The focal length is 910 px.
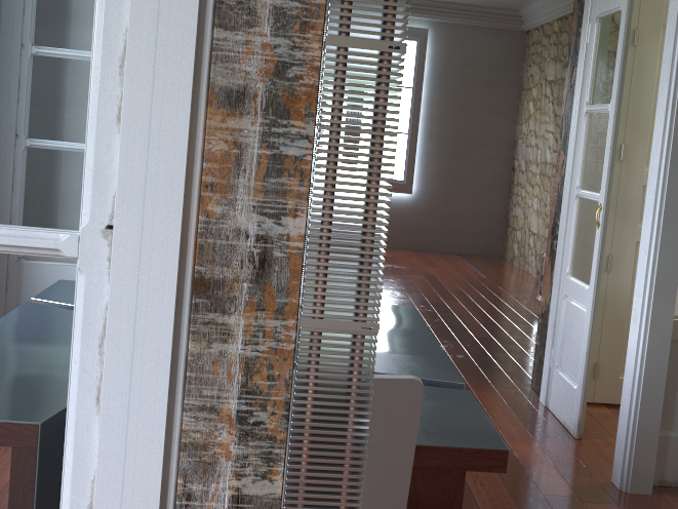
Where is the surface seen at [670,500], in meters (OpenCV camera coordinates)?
(1.35, 1.00, 3.68)

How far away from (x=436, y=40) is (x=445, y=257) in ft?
8.57

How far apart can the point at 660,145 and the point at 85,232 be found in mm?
2814

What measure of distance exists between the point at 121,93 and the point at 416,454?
3.90 ft

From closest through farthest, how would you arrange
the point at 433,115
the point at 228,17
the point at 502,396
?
the point at 228,17, the point at 502,396, the point at 433,115

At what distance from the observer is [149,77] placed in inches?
50.2

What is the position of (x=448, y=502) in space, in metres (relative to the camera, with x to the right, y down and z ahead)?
(0.31, 0.70, 2.60)

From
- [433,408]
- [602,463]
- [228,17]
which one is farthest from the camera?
[602,463]

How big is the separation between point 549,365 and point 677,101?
71.3 inches

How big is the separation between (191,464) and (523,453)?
3.01m

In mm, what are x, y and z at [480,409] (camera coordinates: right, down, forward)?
(379, 415, 2430)

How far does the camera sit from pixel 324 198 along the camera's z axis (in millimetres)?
1346

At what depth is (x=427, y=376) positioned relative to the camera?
8.95ft

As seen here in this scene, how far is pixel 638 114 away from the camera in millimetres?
4755

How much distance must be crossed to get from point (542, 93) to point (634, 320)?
21.9 feet

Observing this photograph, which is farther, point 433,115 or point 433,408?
point 433,115

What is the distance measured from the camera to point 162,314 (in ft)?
4.34

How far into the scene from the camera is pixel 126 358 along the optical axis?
1329mm

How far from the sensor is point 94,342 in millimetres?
1335

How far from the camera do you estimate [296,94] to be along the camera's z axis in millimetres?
1277

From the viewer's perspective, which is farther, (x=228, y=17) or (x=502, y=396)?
(x=502, y=396)

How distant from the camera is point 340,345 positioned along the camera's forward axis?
1.31m
